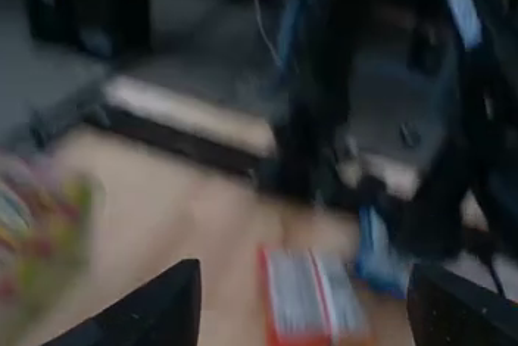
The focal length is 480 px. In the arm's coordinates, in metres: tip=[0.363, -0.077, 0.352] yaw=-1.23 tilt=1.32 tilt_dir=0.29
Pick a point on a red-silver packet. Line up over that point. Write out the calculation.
Red-silver packet: pixel (309, 299)
Going straight down, the gripper lands: below the image
Gap right in the image: about 0.101 m
Gap up in the image: about 0.303 m
Image right, in the arm's axes = (cos(yaw), sin(yaw)) = (cos(-1.23), sin(-1.23)) = (0.334, -0.942)
Image up, in the arm's axes = (-sin(yaw), cos(yaw)) = (0.942, 0.334)
Move = gap right * image right + gap up * image up = 0.101 * (0.334, -0.942) + 0.303 * (0.942, 0.334) = (0.319, 0.006) m
New position = tip + move = (0.363, -0.077) + (0.319, 0.006) = (0.682, -0.071) m
Distance to move = sqrt(0.319^2 + 0.006^2) = 0.319 m
Lined up before moving (within 0.02 m)? 0.319 >= 0.02, so no
